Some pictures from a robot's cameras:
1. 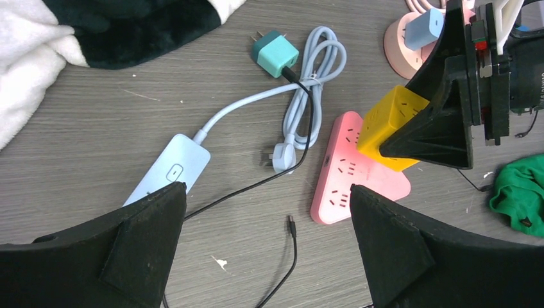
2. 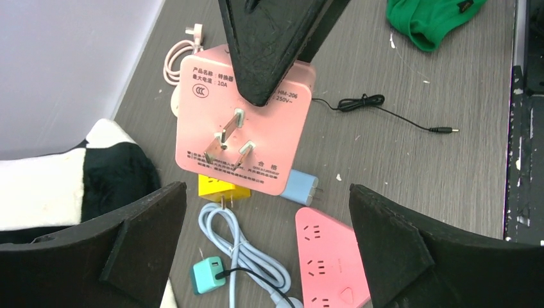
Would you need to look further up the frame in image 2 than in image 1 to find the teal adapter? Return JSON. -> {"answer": "no"}
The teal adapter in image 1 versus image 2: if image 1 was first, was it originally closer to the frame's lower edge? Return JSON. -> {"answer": "no"}
